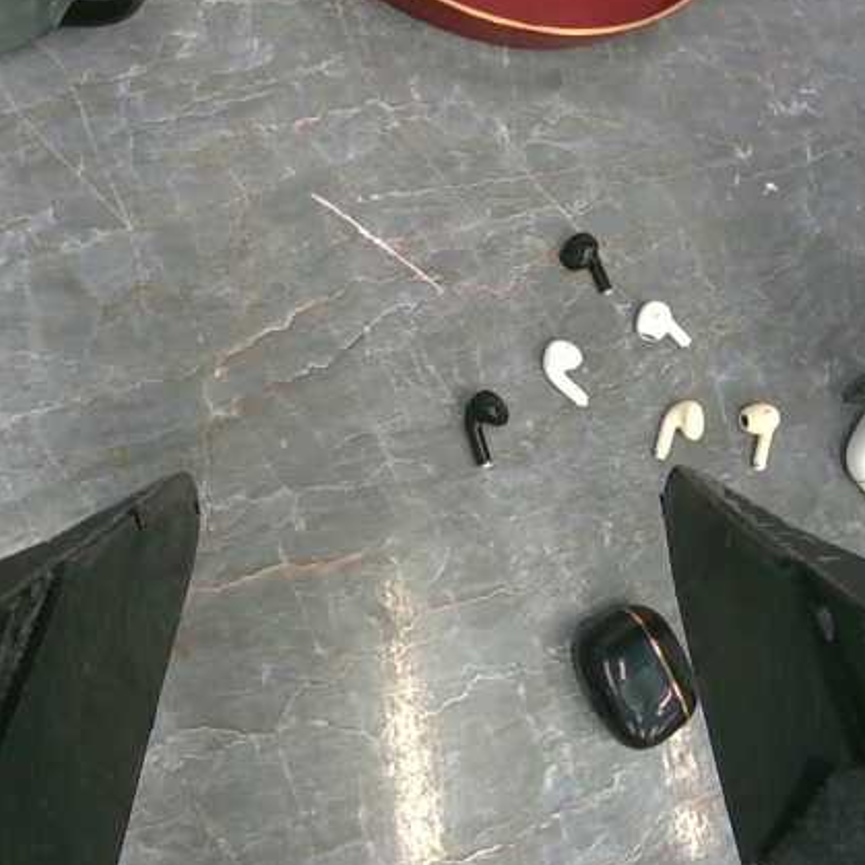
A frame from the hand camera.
Please report the left/right offset of the black earbud at <581, 248> from the gripper.
Answer: 6.7 cm to the right
Please report the left/right offset of the white earbud at <562, 356> from the gripper.
Answer: 5.6 cm to the right
Please report the left/right offset of the pale earbud at <760, 418> from the gripper.
Answer: 15.8 cm to the right
From the fingertips, how far forward (along the gripper axis) is the white earbud at <562, 356>?
Answer: around 15.7 cm
